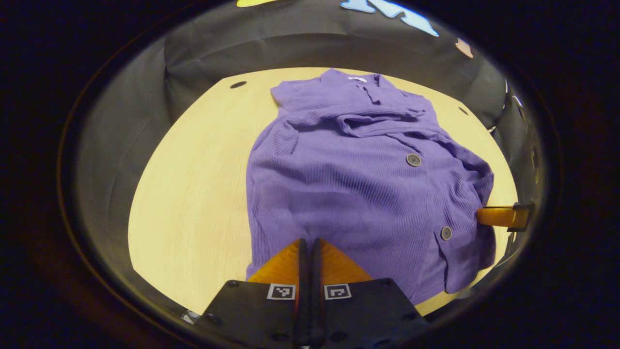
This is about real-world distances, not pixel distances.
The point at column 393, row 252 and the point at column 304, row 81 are 442 millimeters apart.
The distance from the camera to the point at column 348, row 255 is 134 millimeters.
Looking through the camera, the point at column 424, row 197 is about 163 millimeters away.
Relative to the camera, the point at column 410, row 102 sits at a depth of 287 millimeters.
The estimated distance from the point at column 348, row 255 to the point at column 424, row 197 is 131 millimeters.
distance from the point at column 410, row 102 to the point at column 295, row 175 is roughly 365 millimeters
